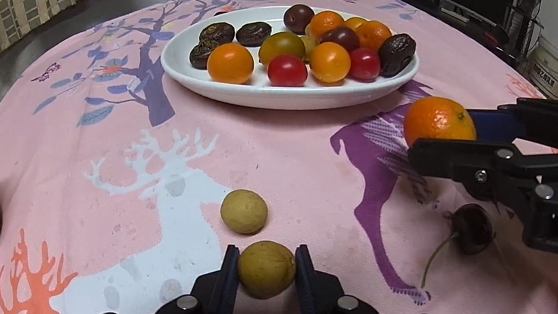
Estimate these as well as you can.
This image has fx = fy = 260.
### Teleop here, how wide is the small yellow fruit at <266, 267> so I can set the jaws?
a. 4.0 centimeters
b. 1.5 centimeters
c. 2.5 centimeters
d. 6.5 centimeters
c

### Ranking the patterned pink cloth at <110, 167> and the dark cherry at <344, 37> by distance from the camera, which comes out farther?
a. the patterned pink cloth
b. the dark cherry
b

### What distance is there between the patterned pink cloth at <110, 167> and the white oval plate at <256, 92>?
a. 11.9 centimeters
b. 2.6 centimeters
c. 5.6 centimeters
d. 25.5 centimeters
a

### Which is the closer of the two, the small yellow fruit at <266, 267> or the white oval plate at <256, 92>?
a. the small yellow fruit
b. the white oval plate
a

